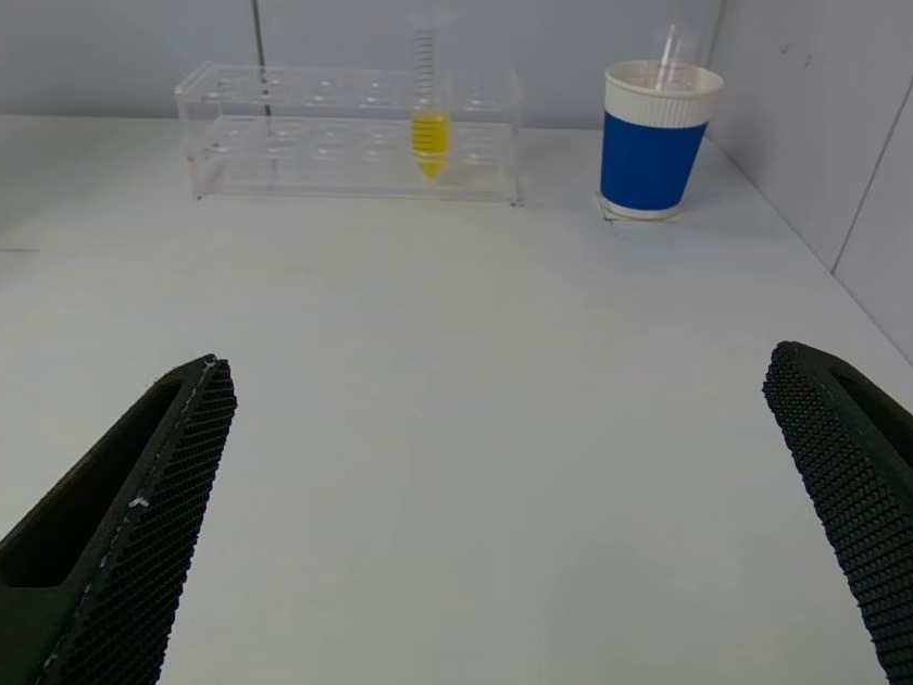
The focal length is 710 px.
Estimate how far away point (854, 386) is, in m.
0.107
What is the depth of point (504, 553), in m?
0.266
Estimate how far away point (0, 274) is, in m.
0.419
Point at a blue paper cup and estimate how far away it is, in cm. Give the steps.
Pixel: (654, 121)
Edge pixels: (657, 219), (663, 92)
Size in the image = √((663 − 657)² + (219 − 92)²) = 127 px
True size ≈ 8.7 cm
Distance = focal length × true size / size in the image = 710 × 8.7 / 127 = 48.6 cm
